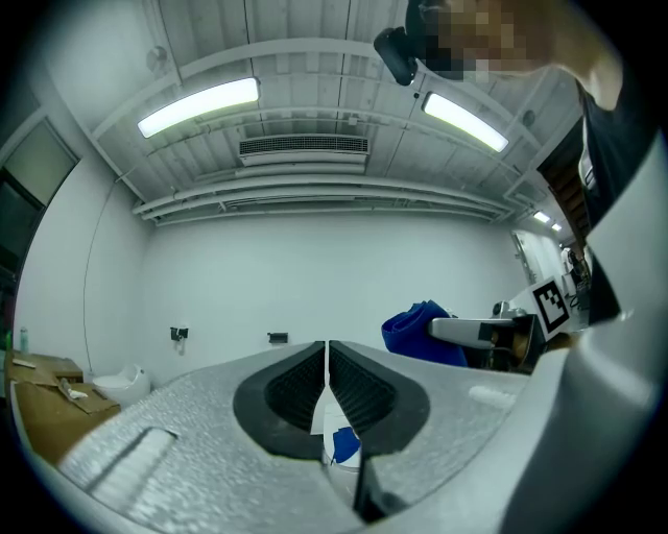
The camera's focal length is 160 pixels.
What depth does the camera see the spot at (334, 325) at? ~145 cm
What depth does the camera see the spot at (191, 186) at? ~154 cm
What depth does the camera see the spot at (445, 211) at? ~199 cm
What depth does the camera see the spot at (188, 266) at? ~157 cm
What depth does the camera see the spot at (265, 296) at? ~152 cm
